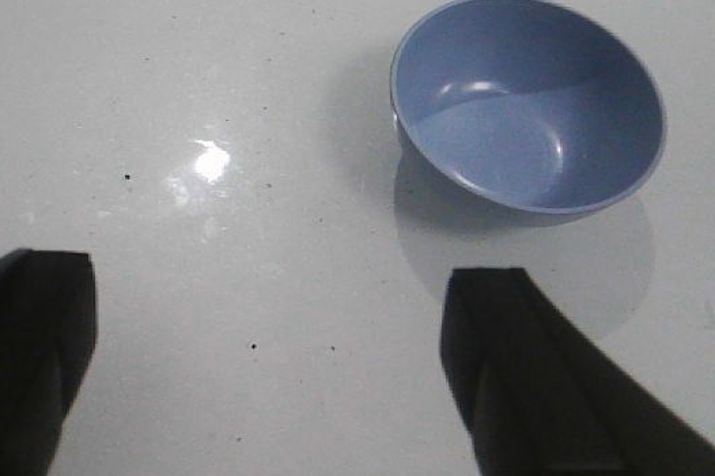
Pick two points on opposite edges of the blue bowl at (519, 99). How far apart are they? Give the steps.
Actual size: about 13.3 cm
Edge pixels: (401, 41), (654, 168)
Size in the image = sqrt((654 - 401)^2 + (168 - 41)^2) = 283 px
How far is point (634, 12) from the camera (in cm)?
44.1
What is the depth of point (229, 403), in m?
0.31
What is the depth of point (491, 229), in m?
0.36
